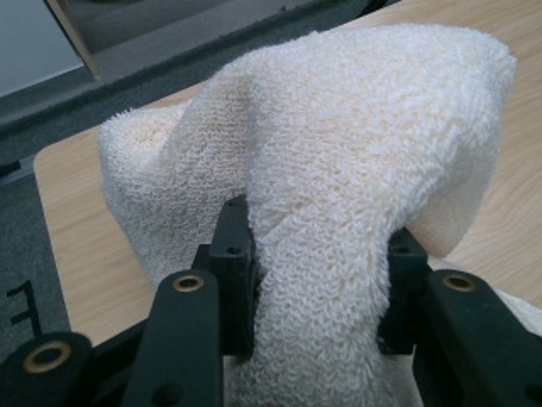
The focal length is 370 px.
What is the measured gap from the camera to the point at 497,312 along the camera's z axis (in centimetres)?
6.4

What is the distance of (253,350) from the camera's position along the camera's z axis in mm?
80

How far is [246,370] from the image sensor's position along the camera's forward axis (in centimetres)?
8.0

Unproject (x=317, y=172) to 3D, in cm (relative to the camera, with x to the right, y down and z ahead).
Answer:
(1.1, -0.7, 8.6)

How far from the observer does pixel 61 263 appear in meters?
0.40

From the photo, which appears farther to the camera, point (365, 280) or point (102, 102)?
point (102, 102)

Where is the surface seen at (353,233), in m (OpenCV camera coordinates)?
(0.017, 0.006, 0.079)

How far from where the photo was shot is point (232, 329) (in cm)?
7.8

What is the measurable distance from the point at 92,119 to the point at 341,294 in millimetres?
1483

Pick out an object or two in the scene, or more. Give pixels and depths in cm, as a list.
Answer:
- towel (344, 170): 8.4 cm

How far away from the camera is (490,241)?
0.39m

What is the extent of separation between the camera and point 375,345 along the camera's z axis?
0.08 metres

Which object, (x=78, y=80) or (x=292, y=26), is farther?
(x=292, y=26)

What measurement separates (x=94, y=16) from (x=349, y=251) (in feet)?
6.48

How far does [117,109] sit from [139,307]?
1183 millimetres

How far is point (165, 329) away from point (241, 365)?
1.09 inches

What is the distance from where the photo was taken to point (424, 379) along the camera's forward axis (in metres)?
0.07

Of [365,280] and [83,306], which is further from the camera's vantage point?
[83,306]
